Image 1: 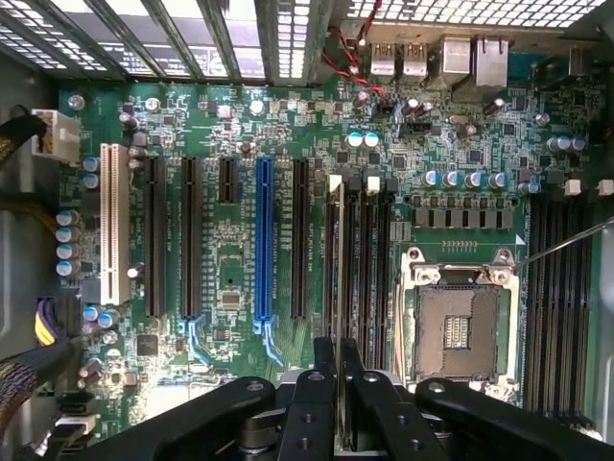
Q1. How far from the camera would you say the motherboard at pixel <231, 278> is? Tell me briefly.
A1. Somewhere near 218 millimetres.

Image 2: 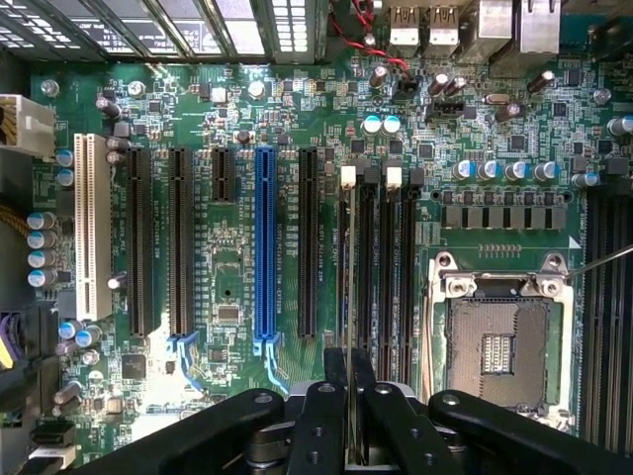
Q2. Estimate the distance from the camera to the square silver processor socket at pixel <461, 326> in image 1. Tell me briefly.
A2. Somewhere near 225 millimetres.

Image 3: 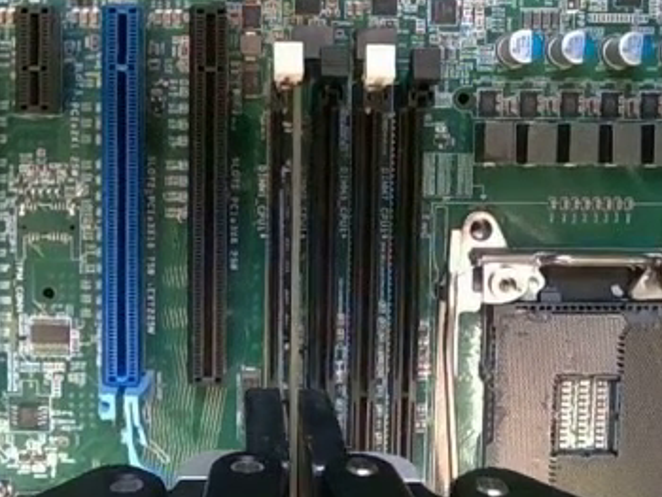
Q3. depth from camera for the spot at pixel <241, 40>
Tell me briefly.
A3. Roughly 177 millimetres.

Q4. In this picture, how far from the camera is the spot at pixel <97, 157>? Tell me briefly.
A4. 176 millimetres or so.

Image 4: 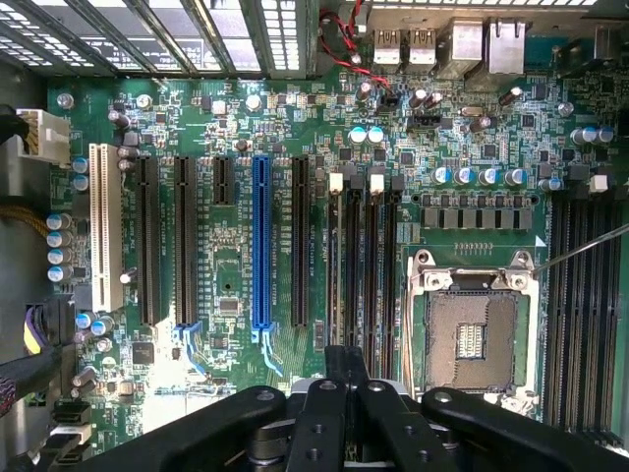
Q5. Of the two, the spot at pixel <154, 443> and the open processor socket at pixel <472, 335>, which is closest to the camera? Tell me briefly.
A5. The nearer one is the spot at pixel <154, 443>.

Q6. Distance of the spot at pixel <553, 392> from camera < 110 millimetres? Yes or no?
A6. No

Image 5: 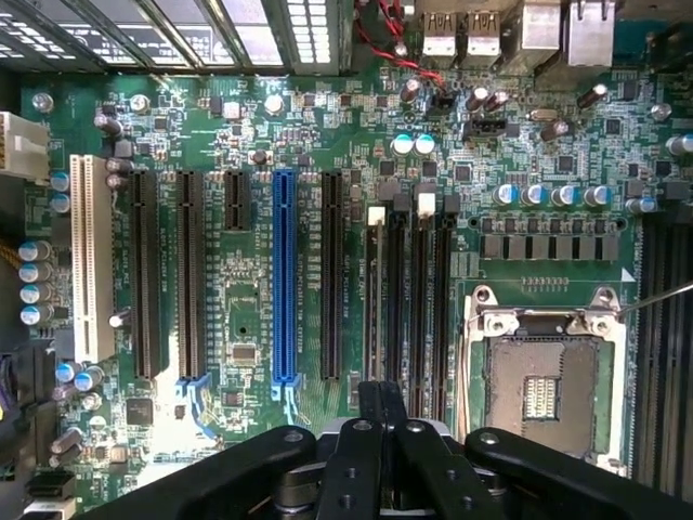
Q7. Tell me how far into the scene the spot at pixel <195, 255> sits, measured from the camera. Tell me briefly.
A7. 183 millimetres from the camera.

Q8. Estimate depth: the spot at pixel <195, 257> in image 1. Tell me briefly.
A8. Roughly 211 millimetres from the viewpoint.

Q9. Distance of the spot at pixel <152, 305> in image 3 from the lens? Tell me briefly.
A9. 183 millimetres.

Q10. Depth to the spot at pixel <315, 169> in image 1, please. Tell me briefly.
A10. 218 millimetres or so.

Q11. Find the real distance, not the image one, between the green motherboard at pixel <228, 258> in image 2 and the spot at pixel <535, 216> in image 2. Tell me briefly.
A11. 150 millimetres or so.

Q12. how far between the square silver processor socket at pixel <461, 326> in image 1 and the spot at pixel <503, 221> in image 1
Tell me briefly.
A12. Estimated: 66 millimetres.

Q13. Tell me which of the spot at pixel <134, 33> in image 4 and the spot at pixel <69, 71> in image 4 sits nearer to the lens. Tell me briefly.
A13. Closer: the spot at pixel <134, 33> in image 4

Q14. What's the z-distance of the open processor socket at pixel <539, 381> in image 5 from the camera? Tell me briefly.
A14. 191 millimetres, roughly.

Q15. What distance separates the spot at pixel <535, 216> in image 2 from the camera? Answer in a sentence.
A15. The spot at pixel <535, 216> in image 2 sits about 187 millimetres away.

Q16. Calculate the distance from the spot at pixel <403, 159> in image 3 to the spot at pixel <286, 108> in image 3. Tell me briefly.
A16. Close to 31 millimetres.

